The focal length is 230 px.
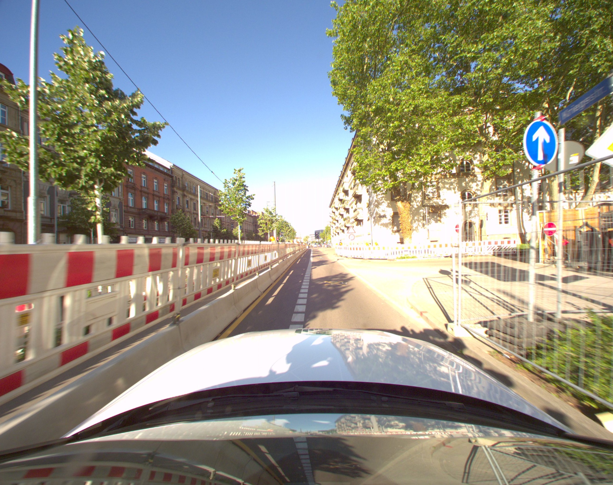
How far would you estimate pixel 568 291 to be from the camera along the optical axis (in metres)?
5.78

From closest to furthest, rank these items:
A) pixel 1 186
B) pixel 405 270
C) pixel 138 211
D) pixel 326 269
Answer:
pixel 405 270, pixel 326 269, pixel 1 186, pixel 138 211

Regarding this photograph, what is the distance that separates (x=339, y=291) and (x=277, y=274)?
399 cm

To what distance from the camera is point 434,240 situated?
23326 mm

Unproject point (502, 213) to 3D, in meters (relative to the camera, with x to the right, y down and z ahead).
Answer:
(19.66, -2.79, 23.53)

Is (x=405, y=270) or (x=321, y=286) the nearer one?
(x=321, y=286)

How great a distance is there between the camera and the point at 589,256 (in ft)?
28.8

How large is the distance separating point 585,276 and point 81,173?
14468 mm

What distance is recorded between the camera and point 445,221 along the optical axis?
23.3m

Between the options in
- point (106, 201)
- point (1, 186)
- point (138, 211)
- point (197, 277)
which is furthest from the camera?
point (138, 211)

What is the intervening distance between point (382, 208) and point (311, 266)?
11.8m

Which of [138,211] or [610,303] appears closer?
[610,303]

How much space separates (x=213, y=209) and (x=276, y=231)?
45.7 m

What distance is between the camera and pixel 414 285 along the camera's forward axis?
7.54m

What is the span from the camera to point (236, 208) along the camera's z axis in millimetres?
14868

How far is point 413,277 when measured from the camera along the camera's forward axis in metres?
9.18

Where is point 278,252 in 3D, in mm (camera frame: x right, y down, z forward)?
(-1656, 592, 11775)

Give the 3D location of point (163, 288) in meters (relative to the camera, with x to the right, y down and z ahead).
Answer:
(-1.75, 0.56, 2.73)

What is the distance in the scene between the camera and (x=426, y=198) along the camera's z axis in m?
23.3

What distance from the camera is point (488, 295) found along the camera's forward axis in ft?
19.1

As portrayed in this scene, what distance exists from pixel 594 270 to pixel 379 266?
823 cm

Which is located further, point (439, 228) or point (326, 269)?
point (439, 228)

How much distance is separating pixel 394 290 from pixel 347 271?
564 cm
